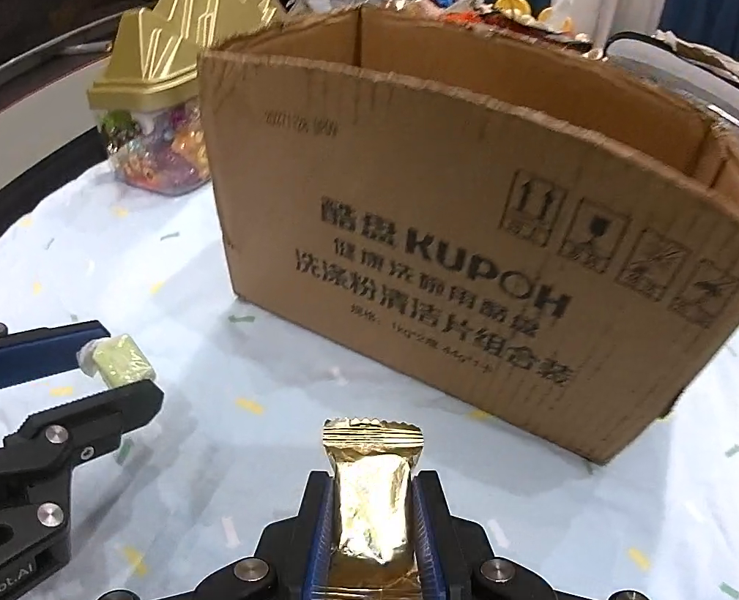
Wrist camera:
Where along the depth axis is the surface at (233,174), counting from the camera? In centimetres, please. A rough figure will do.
19 cm or so.

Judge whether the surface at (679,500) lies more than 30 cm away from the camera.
No.

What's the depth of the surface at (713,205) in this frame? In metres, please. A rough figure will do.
Looks like 0.10 m.

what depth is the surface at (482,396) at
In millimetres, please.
The depth is 209 mm.

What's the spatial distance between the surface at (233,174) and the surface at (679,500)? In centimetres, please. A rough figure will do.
Around 28 cm, point to point.

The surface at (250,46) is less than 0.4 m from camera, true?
Yes.

